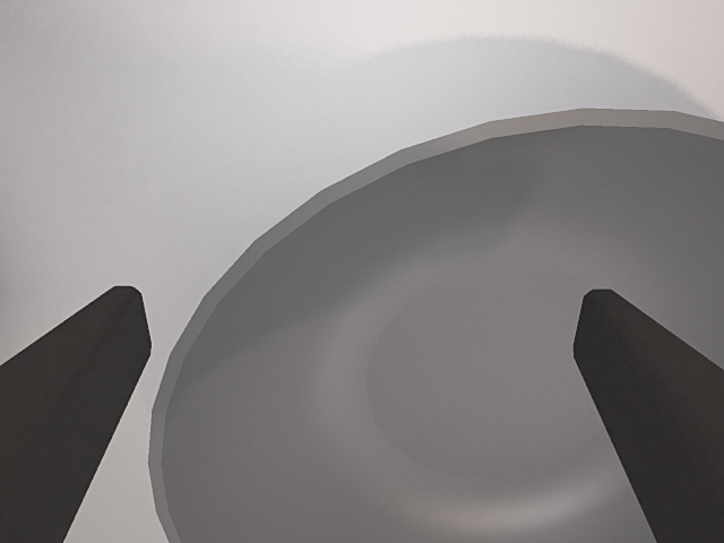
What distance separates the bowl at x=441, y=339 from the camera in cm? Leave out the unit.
18.1

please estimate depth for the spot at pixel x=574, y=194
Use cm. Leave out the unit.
14.9

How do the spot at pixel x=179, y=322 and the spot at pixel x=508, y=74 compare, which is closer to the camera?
spot at pixel x=508, y=74

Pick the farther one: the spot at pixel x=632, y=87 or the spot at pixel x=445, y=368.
spot at pixel x=445, y=368

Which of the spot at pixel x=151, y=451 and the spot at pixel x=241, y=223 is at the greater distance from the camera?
spot at pixel x=241, y=223

